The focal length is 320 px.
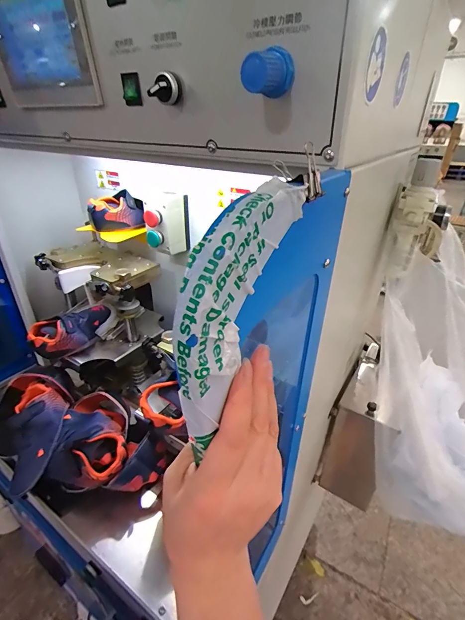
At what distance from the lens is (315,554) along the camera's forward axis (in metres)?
1.258

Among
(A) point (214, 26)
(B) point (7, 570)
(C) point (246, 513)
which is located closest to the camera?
(C) point (246, 513)

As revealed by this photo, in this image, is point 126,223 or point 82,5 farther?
point 126,223

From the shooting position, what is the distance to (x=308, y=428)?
26.56 inches

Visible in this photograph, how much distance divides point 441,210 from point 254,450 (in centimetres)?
53.0

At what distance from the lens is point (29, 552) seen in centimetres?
127.8

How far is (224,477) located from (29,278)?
0.870 m

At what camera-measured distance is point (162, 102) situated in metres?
0.343

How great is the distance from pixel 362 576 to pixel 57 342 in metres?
1.352

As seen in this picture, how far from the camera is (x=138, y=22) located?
321 millimetres

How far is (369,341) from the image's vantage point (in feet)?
2.995

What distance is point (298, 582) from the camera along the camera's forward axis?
1178 mm

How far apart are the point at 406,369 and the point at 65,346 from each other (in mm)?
714

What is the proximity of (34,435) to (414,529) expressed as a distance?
4.910 feet

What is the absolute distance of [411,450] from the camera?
25.29 inches

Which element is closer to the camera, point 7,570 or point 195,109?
point 195,109

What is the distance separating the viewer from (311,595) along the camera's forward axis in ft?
3.758

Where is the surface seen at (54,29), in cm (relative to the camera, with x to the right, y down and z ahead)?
(-21.2, -33.3, 38.5)

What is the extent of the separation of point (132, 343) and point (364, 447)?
25.19 inches

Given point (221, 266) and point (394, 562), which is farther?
point (394, 562)

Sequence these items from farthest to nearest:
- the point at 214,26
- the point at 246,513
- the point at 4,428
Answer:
the point at 4,428 → the point at 214,26 → the point at 246,513

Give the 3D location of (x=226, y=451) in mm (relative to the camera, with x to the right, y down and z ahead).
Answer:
(-4, 89, 204)

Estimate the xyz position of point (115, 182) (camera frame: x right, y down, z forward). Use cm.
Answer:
(-29.1, -31.5, 80.3)
